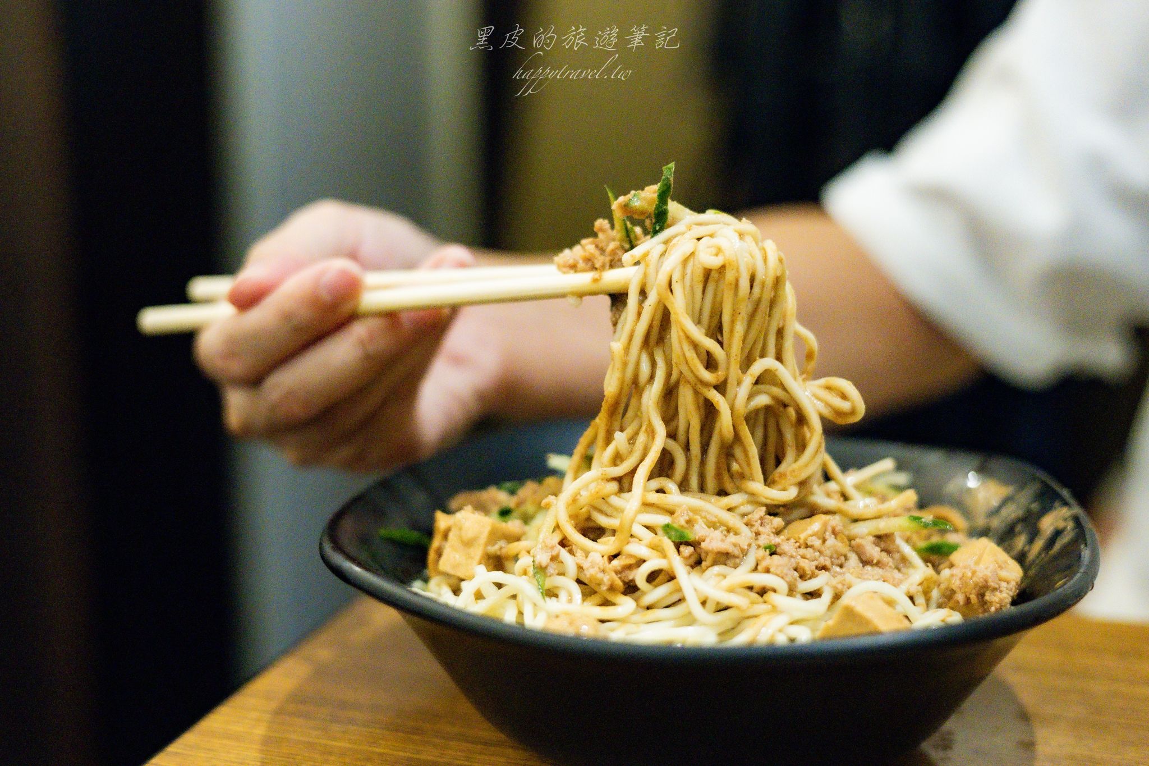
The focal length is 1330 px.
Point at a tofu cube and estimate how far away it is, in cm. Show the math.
Location: (864, 618)
Edges: (818, 631), (906, 617)
Span in the image = √((906 − 818)² + (631 − 617)²) = 89 px
Physical span ≈ 2.3 cm
Depth = focal length × physical span ÷ span in the image = 1330 × 2.3 ÷ 89 = 34.4 cm
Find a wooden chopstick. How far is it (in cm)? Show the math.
Location: (415, 298)
Edges: (136, 322), (632, 277)
Span in the image = √((632 − 136)² + (322 − 277)²) = 498 px
Physical span ≈ 15.8 cm
Depth = focal length × physical span ÷ span in the image = 1330 × 15.8 ÷ 498 = 42.2 cm
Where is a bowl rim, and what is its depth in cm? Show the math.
Location: (733, 655)
Edges: (337, 574), (1089, 586)
Span in the image = √((1089 − 337)² + (586 − 574)²) = 752 px
Physical span ≈ 17.9 cm
Depth = focal length × physical span ÷ span in the image = 1330 × 17.9 ÷ 752 = 31.7 cm
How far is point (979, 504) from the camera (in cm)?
45.3
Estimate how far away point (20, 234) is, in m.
0.64
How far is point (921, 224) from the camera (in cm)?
61.7
